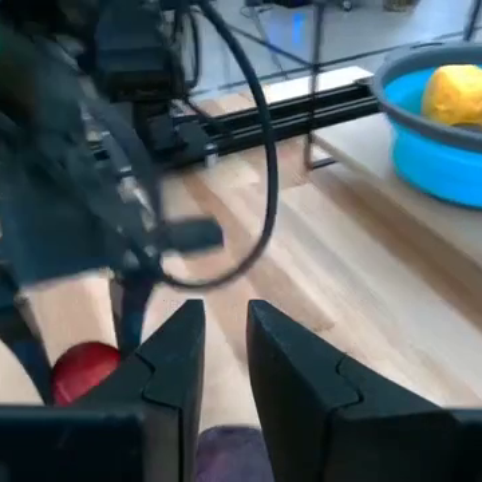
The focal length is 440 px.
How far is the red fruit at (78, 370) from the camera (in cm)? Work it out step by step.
Actual size ~ 3.8 cm
Endpoints: (54, 388), (110, 347)
Size in the image = sqrt((110 - 54)**2 + (388 - 347)**2) = 69 px
Distance from the camera = focal length * actual size / size in the image = 440 * 3.8 / 69 = 24.2 cm
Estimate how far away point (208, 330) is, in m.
0.342
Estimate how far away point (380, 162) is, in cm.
42.2
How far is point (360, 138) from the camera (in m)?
0.463
